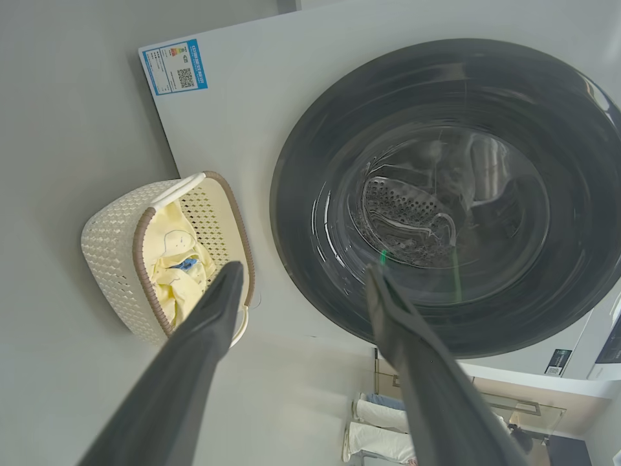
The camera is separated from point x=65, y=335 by 42.0 centimetres.
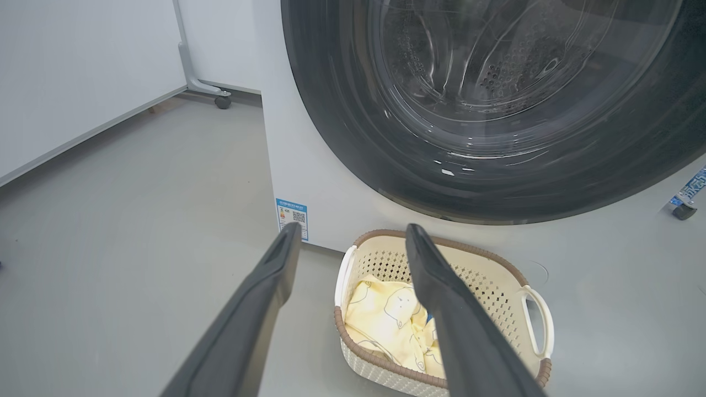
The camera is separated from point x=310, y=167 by 45.4 centimetres.
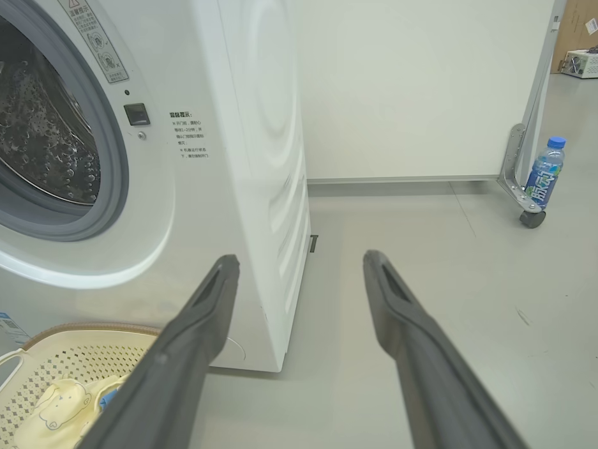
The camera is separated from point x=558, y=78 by 210.3 centimetres.
